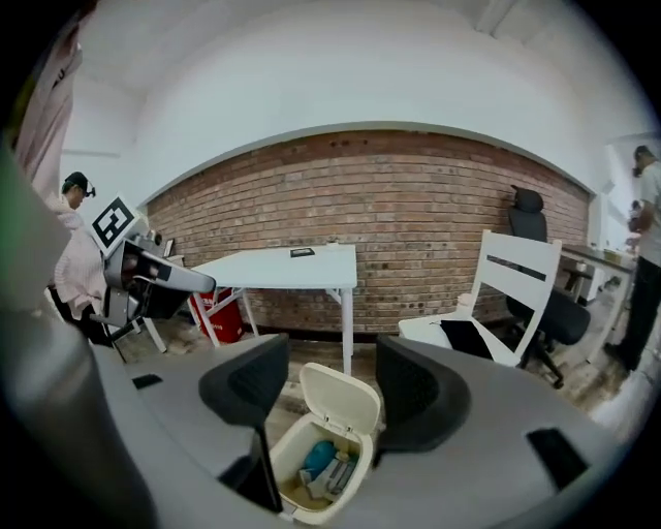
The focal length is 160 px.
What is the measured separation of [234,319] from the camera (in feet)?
3.72

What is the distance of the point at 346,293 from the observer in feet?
1.60

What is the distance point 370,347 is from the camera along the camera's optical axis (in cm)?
102.1

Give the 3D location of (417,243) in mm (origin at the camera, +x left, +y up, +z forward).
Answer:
(-517, 108, 862)

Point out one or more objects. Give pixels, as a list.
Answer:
- bin [292,484]

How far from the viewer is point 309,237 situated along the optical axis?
95.2cm

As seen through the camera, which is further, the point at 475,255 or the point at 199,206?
the point at 199,206

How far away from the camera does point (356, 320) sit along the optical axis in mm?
1053

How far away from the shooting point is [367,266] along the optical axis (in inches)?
37.12

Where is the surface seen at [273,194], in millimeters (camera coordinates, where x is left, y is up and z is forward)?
(375, 427, 918)

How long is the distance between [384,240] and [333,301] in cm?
52.2

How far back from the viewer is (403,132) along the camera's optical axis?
71.2 centimetres

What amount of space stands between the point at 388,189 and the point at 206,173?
1.37 metres

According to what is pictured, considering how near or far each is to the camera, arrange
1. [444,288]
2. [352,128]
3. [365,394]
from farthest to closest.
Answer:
[444,288] > [352,128] > [365,394]

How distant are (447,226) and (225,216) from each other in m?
1.51

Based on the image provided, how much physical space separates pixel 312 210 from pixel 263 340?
2.982 ft

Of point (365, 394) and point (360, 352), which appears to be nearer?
point (365, 394)

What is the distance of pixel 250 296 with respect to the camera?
1136 mm
